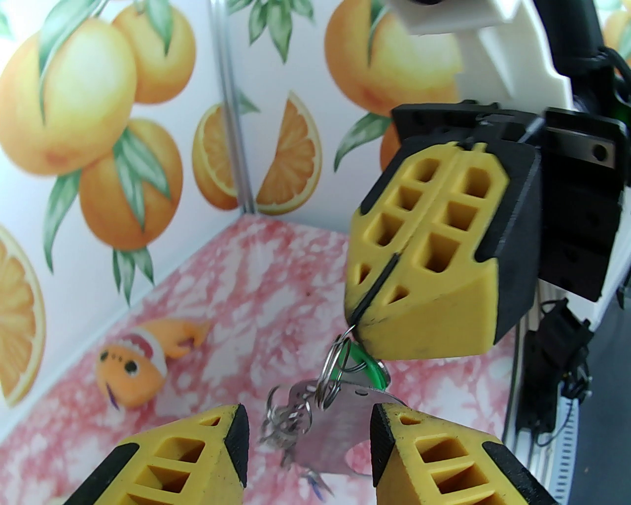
Prompt: Which of point (475, 308) or point (272, 353) is the shorter distance from the camera? Answer in a sentence.
Response: Looking at point (475, 308) and point (272, 353), the camera sits closer to point (475, 308).

Prompt: Work out how far point (101, 291) is from point (272, 353). Report lengths in m. Answer in a sentence.
Response: Going straight from point (101, 291) to point (272, 353) covers 0.373 metres.

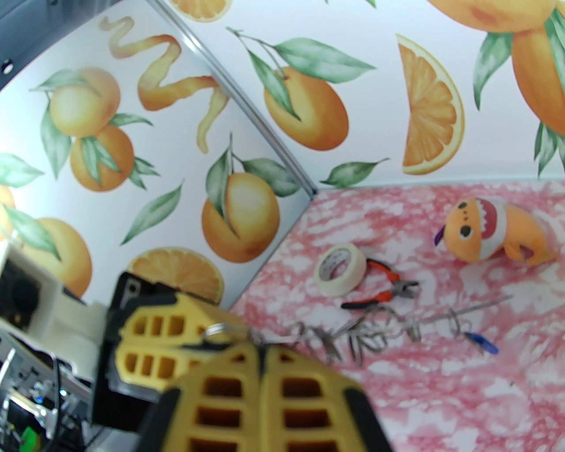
Prompt: Which of point (341, 308) or point (312, 159) is the shorter distance from the camera? Answer in a sentence.
Response: Looking at point (341, 308) and point (312, 159), the camera sits closer to point (341, 308).

Prompt: Work out how far point (285, 325) is from point (312, 159). Report lengths in m. Answer in a sentence.
Response: Going straight from point (285, 325) to point (312, 159) covers 0.528 metres.

